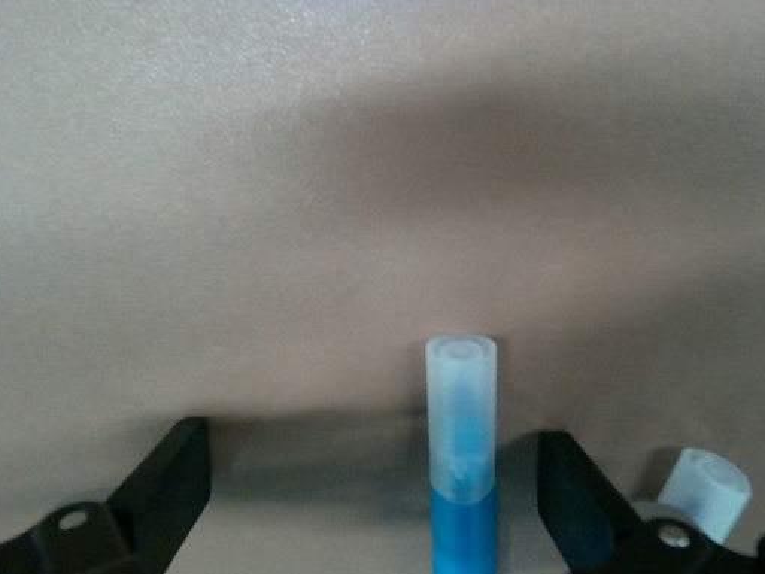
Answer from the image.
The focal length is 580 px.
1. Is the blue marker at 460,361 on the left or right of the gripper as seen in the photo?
right
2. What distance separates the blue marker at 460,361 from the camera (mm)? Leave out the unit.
128
